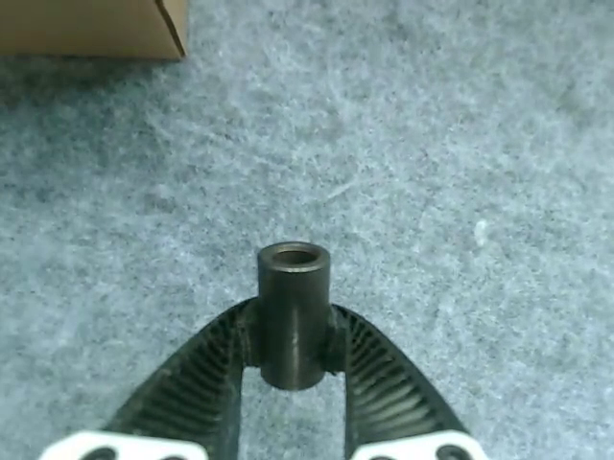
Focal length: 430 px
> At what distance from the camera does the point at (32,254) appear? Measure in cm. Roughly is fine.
Approx. 15 centimetres
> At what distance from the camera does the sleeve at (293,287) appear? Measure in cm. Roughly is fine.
Approx. 10 centimetres
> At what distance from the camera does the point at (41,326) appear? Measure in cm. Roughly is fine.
Approx. 15 centimetres
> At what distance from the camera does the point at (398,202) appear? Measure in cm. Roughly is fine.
Approx. 16 centimetres
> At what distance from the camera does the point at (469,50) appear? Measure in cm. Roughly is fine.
Approx. 16 centimetres
